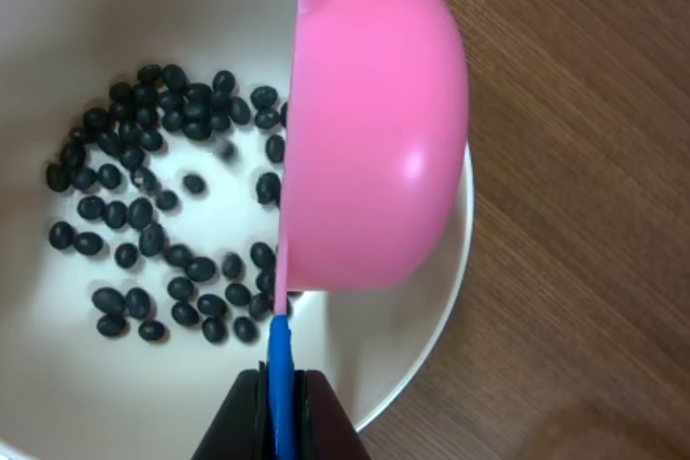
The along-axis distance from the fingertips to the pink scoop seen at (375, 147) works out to 0.9 centimeters.
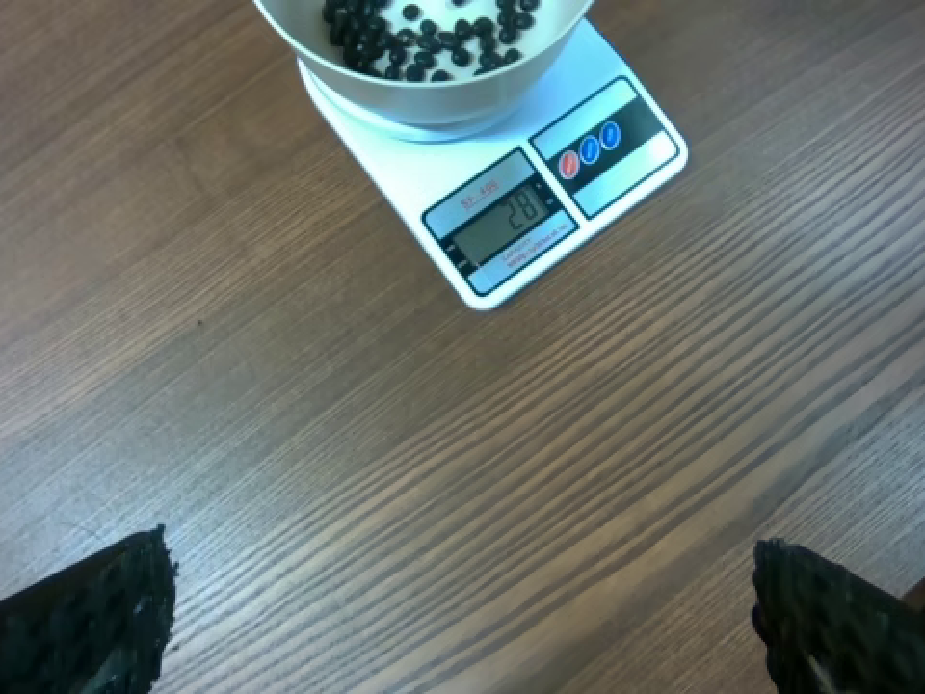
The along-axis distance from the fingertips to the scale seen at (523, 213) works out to 26.0 centimeters.
